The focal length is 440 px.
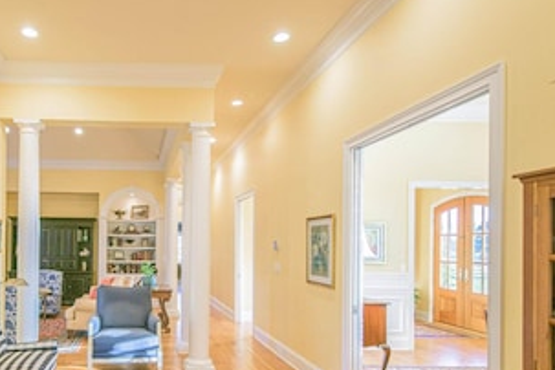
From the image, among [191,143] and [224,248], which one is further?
[224,248]

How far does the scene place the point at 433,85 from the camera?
3.32 m

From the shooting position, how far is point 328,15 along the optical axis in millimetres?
4265

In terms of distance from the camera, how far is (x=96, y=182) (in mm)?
9175

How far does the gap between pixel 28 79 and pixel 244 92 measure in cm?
262

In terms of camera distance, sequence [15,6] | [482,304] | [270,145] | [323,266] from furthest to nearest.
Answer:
[482,304] > [270,145] > [323,266] > [15,6]

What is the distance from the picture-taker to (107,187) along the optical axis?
923cm

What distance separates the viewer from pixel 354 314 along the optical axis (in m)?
4.06

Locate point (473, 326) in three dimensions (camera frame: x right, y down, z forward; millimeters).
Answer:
(2982, 2359, 7896)

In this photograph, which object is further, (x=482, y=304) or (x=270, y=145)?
(x=482, y=304)

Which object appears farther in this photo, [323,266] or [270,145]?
[270,145]

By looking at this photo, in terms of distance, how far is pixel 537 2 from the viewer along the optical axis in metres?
2.65

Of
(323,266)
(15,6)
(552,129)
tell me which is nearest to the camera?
(552,129)

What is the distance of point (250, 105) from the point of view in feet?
21.3

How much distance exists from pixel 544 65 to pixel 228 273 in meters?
6.87

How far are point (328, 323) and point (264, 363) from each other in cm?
135

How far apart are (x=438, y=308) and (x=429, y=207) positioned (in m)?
1.77

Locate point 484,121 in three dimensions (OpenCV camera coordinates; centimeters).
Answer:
(279, -79, 771)

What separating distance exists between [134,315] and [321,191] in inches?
95.1

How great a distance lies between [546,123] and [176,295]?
831 cm

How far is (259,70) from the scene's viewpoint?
5277mm

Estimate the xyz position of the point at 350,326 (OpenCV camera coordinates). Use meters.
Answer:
(0.60, 1.28, 4.07)

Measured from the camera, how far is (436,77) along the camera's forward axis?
3297mm
